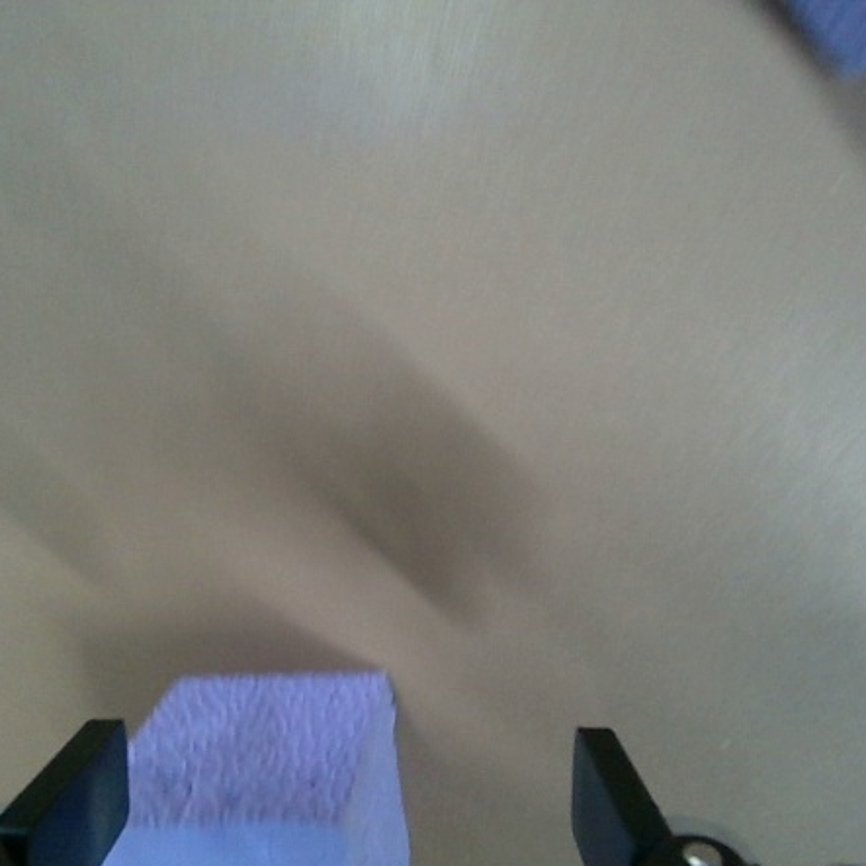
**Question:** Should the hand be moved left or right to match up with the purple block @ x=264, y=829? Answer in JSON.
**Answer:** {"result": "left"}

